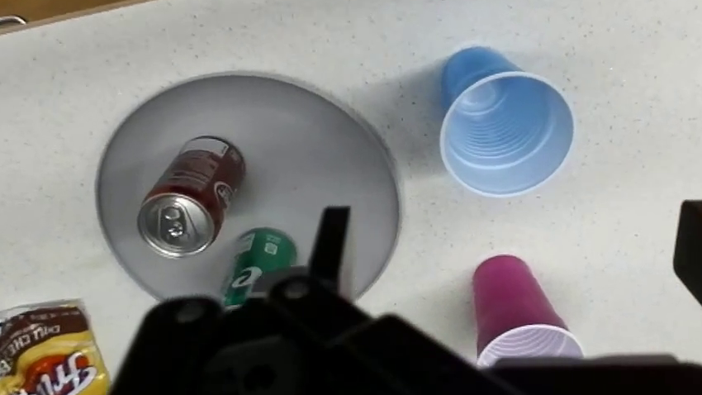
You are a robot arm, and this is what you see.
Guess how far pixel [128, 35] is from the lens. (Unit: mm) 481 mm
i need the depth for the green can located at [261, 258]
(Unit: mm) 525 mm
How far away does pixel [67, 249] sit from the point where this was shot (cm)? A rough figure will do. 59 cm
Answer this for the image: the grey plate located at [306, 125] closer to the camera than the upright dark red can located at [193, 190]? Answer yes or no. No
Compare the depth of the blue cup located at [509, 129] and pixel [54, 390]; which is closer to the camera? The blue cup located at [509, 129]
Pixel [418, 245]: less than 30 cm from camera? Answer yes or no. No
